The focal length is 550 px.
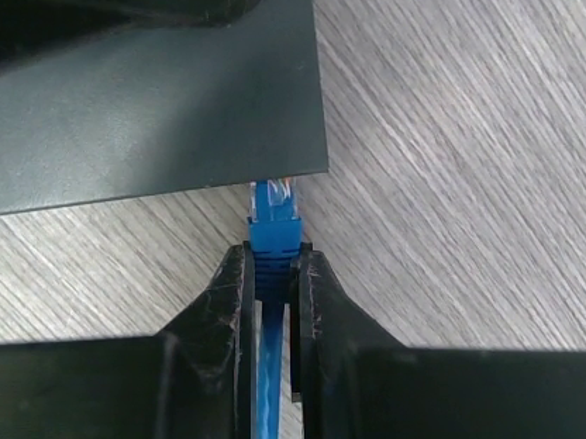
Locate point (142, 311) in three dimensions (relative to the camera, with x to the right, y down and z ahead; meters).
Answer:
(-0.041, 0.025, 0.153)

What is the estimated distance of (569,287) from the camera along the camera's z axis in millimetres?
173

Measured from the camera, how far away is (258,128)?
12.2 cm

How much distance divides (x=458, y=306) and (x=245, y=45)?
0.101 metres

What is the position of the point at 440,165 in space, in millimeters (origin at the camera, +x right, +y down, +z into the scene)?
(42, -16, 158)

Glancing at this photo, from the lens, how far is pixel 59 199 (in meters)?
0.120

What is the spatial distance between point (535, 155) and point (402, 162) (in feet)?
0.136

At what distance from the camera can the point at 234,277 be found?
4.48 inches

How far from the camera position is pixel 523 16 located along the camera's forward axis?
153mm

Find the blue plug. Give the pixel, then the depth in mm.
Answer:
[273, 227], 134 mm

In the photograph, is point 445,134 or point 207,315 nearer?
point 207,315

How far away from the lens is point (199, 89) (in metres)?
0.119

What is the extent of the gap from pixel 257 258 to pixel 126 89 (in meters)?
0.049

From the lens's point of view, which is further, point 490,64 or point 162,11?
point 490,64

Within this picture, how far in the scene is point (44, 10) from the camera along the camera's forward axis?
0.245ft

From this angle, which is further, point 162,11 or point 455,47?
point 455,47

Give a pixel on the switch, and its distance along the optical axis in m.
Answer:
(123, 127), 0.119 m

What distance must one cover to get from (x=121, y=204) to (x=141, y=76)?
0.041 metres

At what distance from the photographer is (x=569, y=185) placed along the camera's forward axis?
0.544 ft
